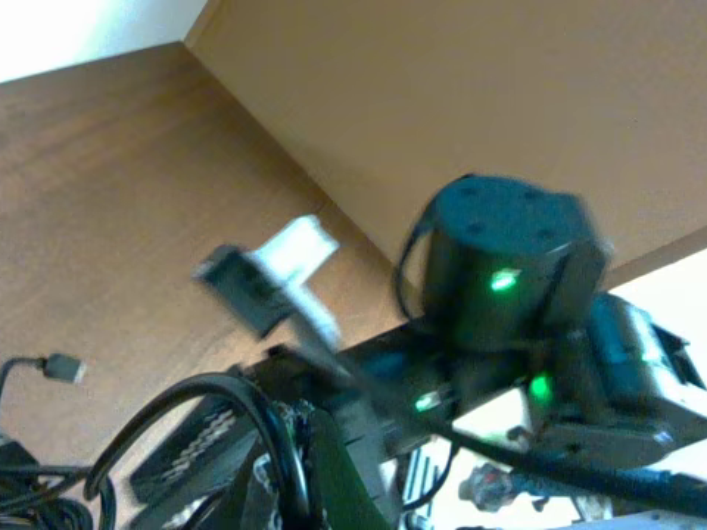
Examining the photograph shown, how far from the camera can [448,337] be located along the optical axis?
23.5cm

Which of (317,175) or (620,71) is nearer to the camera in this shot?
(620,71)

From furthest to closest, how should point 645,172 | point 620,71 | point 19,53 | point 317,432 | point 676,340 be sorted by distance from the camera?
point 645,172 > point 620,71 > point 19,53 > point 676,340 > point 317,432

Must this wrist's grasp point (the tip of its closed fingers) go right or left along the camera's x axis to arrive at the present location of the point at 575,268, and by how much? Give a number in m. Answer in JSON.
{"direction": "right", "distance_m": 0.101}

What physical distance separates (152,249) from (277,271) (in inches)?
17.31

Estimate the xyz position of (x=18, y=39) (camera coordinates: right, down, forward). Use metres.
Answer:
(-0.390, -0.264, 0.518)

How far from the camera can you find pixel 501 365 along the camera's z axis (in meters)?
0.250

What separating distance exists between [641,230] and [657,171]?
10.0 centimetres

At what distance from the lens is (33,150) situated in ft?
1.746

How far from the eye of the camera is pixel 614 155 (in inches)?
30.65

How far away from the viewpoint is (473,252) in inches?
7.76

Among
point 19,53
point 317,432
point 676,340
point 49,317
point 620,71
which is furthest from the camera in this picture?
point 620,71

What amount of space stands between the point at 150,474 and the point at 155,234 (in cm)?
44.9

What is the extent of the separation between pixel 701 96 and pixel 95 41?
0.860 meters

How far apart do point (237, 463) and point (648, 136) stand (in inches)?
31.19

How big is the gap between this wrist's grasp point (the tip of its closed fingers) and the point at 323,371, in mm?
120

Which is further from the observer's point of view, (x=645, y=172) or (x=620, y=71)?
(x=645, y=172)

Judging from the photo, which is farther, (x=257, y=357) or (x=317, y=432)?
(x=257, y=357)

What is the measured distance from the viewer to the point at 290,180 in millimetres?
893

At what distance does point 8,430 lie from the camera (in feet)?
1.245

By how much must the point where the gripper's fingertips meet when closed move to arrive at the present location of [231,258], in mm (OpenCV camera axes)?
(-42, -37, 106)

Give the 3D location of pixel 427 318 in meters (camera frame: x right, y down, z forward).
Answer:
(0.035, 0.026, 0.238)

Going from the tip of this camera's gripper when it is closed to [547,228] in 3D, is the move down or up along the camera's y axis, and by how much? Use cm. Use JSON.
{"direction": "up", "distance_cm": 4.9}

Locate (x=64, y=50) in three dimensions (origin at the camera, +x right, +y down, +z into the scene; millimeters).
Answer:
(-389, -288, 605)

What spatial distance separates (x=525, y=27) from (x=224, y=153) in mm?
500

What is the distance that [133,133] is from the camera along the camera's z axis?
2.175 ft

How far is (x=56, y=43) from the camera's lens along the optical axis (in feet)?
1.901
